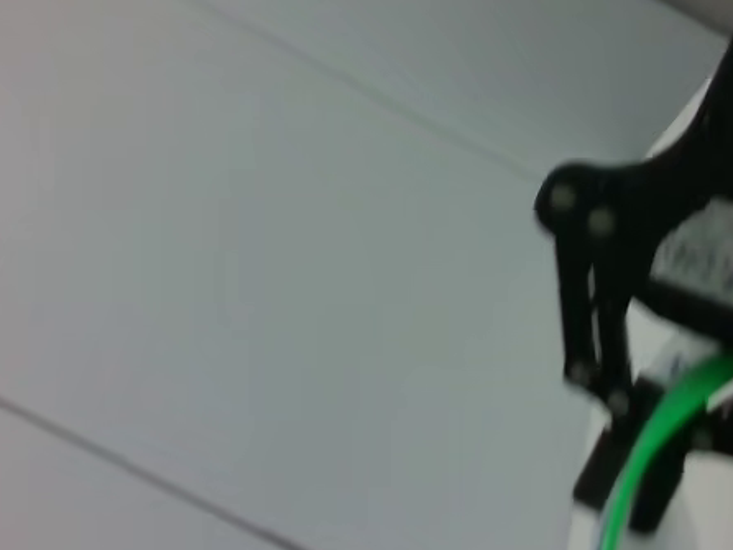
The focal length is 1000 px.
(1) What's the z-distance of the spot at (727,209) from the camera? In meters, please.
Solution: 0.14 m.
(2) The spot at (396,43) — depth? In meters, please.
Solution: 0.69 m.
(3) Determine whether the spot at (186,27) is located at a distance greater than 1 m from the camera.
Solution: No.
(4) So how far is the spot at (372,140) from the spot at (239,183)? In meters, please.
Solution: 0.10 m.
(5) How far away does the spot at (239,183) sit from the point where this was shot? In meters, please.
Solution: 0.59 m.
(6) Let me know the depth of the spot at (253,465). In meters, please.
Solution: 0.50 m.
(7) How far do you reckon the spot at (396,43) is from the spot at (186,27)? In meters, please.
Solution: 0.14 m.
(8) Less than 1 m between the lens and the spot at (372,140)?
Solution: Yes.
